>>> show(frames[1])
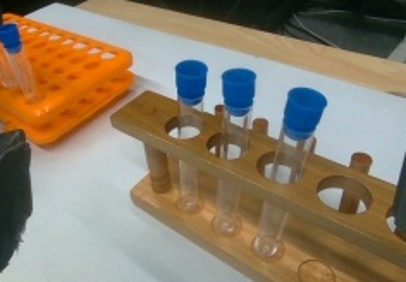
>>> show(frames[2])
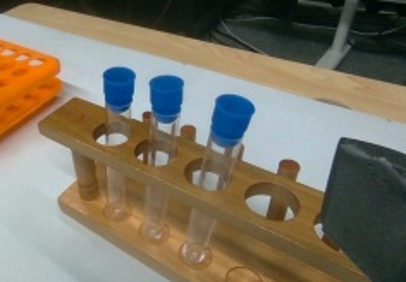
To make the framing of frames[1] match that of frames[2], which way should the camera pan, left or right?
right
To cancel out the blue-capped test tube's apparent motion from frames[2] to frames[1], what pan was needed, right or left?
right
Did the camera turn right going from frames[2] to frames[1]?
no
